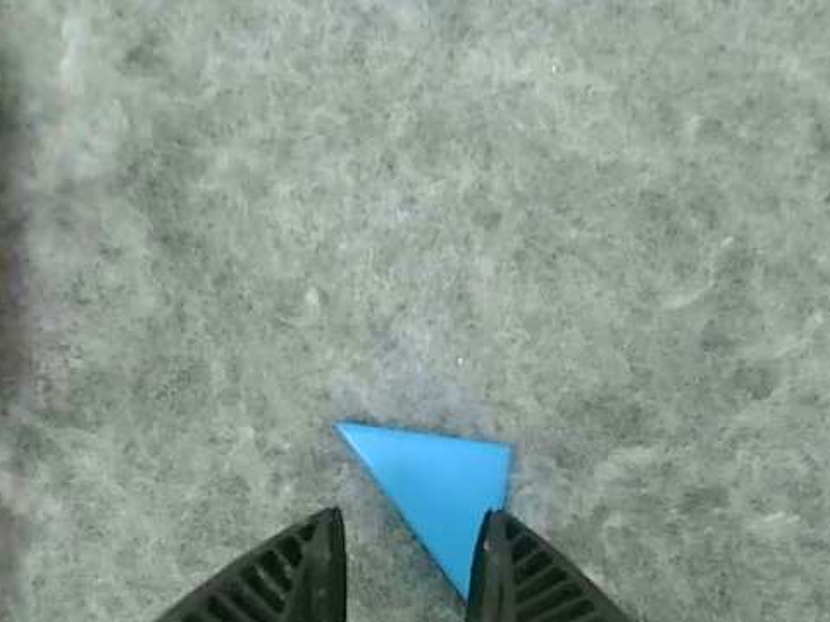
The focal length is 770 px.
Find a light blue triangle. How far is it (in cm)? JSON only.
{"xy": [433, 479], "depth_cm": 15.0}
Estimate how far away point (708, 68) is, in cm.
17.4
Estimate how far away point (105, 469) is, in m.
0.147
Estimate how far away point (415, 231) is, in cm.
16.1
